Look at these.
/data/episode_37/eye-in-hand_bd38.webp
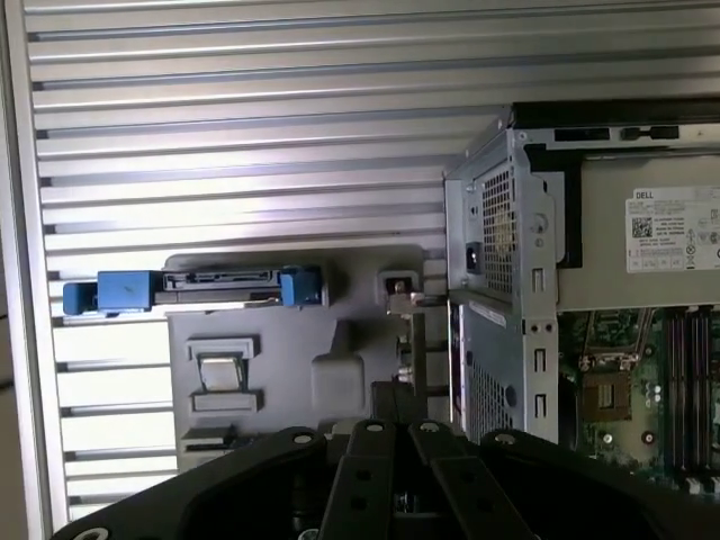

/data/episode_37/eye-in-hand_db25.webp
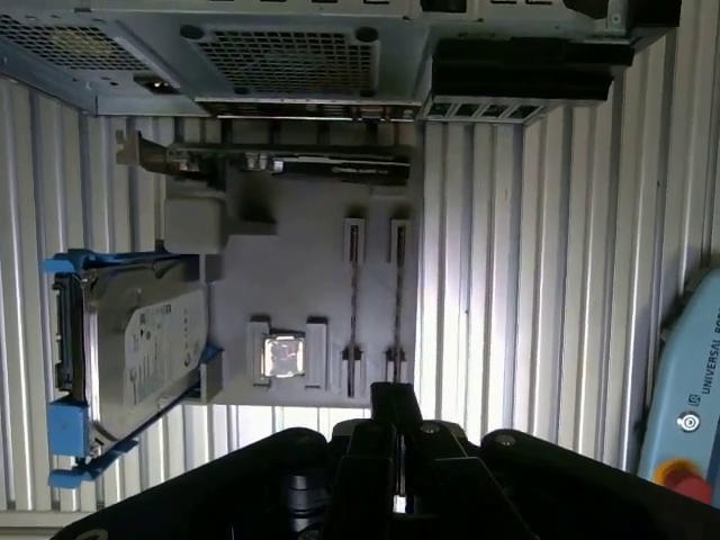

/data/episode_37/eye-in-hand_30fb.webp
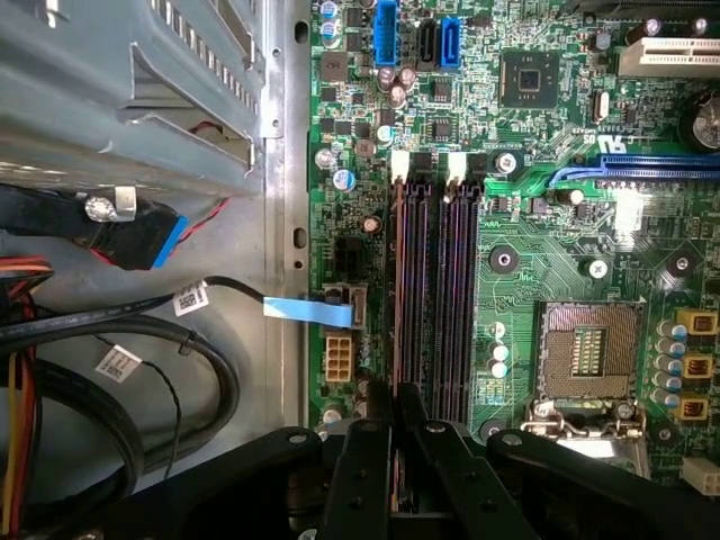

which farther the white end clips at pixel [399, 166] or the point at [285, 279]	The point at [285, 279].
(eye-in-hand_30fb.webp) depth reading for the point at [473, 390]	19.0 centimetres.
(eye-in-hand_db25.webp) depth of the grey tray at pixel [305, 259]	36.3 centimetres.
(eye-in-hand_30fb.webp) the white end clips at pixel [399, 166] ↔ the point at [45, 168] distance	10.9 centimetres.
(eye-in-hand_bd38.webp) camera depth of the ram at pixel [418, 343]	31.8 centimetres.
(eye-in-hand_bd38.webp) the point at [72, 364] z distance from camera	38.2 centimetres.
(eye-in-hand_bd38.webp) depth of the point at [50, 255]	37.6 centimetres.
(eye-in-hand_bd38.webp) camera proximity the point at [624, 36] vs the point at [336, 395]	The point at [336, 395].
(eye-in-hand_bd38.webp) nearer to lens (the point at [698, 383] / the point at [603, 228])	The point at [603, 228].
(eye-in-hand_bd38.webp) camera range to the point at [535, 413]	21.0 centimetres.
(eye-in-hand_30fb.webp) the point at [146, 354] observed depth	19.8 centimetres.
